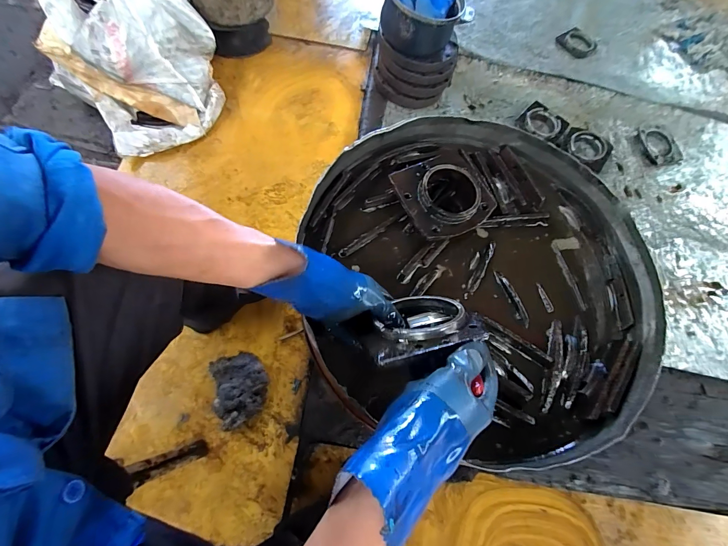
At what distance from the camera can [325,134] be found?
1.140 m

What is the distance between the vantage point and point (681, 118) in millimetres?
1205

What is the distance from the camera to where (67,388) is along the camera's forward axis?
357 millimetres

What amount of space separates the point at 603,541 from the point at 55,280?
115.2 cm

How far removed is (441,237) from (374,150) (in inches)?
8.90

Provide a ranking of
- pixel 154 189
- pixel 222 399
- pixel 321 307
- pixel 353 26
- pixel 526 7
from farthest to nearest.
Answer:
pixel 526 7
pixel 353 26
pixel 222 399
pixel 321 307
pixel 154 189

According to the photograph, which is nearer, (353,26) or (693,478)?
(693,478)

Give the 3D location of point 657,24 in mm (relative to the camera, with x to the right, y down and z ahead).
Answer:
(1301, -1100, 1482)

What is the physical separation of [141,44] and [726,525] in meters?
1.927

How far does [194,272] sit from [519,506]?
88.3 centimetres

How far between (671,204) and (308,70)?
133.5 centimetres

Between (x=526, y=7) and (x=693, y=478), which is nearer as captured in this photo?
(x=693, y=478)

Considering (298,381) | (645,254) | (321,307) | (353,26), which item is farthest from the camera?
(353,26)

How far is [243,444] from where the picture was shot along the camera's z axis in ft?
2.532

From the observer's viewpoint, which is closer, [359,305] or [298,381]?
[359,305]

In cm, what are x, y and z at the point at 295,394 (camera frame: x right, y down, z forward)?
(-16.7, 29.9, 82.3)

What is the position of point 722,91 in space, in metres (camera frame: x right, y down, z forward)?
(1.443, -0.731, 1.347)

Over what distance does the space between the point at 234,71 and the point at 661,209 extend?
5.002ft

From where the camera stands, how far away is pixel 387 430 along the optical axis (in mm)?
271

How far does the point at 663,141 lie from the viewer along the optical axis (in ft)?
3.922

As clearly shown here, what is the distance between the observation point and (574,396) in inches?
19.97

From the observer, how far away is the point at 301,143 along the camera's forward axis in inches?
44.18

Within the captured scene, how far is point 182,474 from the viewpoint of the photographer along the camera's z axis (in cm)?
73.9
